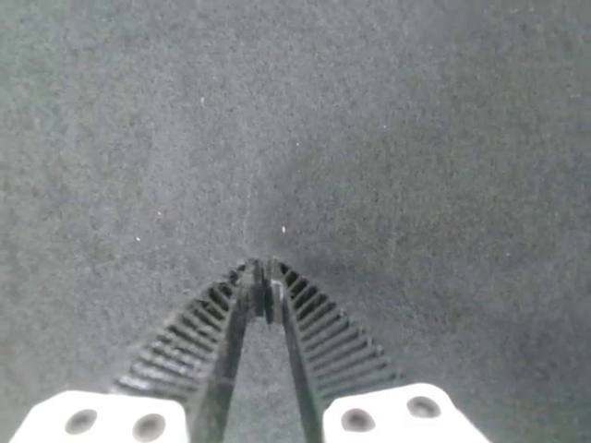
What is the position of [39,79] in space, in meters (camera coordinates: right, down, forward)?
(-0.081, -0.044, 0.136)

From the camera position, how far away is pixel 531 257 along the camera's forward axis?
12.8 centimetres

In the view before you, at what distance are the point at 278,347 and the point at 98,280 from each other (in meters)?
0.063

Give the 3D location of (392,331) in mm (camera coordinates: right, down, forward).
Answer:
(32, 37, 132)

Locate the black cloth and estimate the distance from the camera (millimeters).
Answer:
(370, 138), 129 millimeters

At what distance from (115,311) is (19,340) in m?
0.036

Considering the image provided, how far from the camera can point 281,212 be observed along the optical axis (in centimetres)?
13.2

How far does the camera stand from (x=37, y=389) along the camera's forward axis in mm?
144

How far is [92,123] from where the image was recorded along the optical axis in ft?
0.446

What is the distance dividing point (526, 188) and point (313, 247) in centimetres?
6.6

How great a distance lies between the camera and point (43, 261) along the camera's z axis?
0.461 ft

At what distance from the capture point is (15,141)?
0.138 meters

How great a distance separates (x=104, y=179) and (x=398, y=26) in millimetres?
103

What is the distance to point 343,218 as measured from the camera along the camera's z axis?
5.15 inches

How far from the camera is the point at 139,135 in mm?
135
